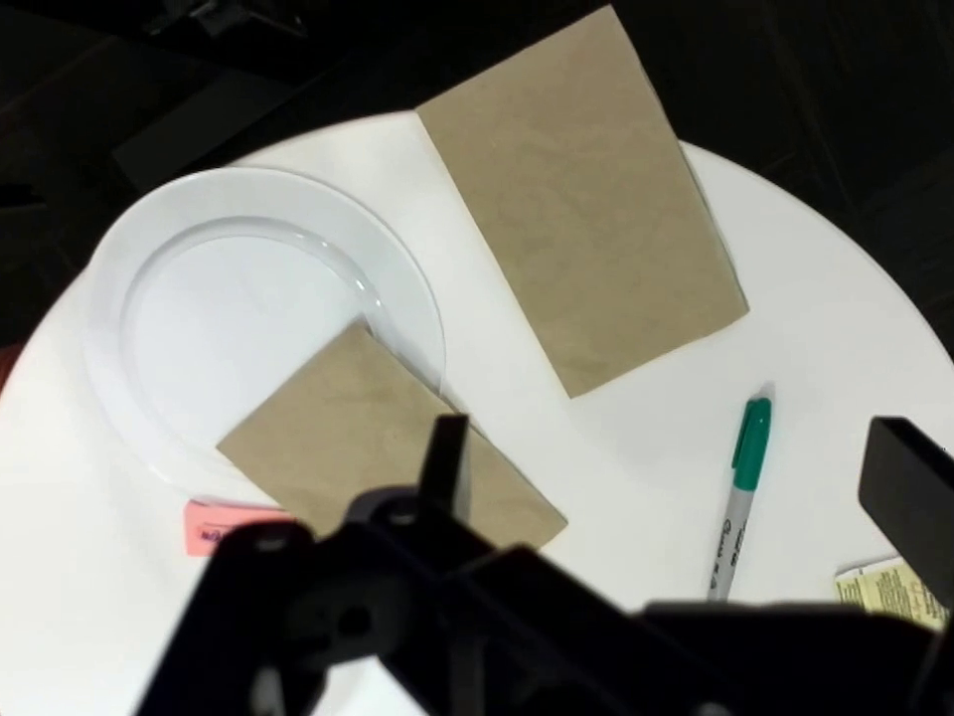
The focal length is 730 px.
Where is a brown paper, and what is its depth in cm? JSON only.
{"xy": [555, 140], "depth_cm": 34.5}
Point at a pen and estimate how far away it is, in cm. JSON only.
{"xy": [753, 434], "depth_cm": 38.4}
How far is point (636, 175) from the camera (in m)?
0.350
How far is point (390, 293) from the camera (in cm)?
36.5
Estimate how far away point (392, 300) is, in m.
0.366
